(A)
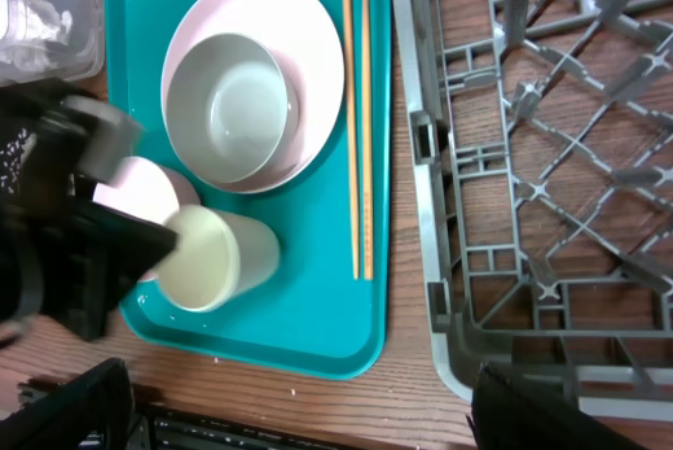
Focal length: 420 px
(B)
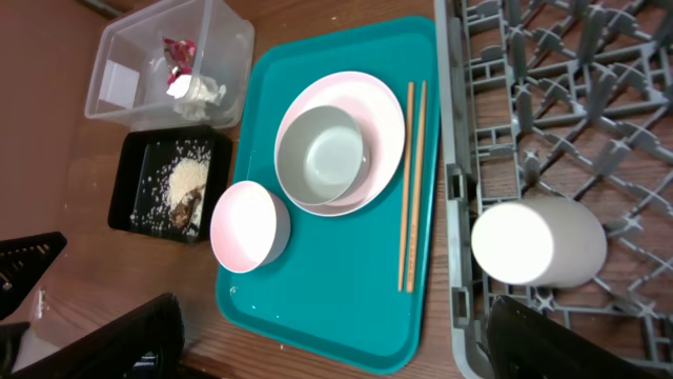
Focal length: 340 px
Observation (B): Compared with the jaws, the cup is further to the right in the image.
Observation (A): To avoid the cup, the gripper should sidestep right.
